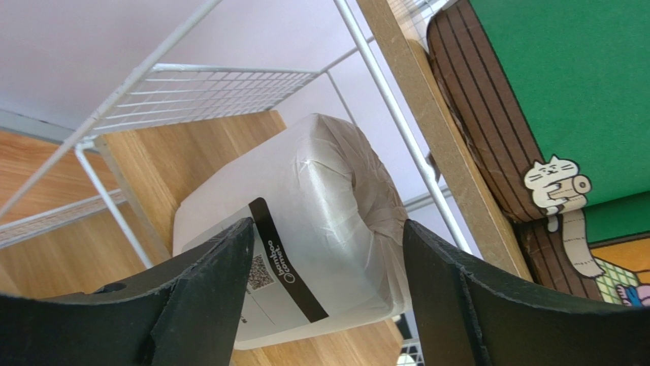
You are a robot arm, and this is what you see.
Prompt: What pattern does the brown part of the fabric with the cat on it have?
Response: It has dark parallel stripes running across the brown.

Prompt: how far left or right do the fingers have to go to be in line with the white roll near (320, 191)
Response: Left: 0.3 cm

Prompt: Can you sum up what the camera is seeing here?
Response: Two dark gripper fingers are in front of a plastic-wrapped white package with a black label band. It sits on a wood-look shelf with a white wire frame, and a green and brown fabric with a cartoon cat is on the right.

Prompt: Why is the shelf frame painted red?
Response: It isn't red, the frame is white.

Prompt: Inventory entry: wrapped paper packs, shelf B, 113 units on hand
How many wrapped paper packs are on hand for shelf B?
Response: 113 units

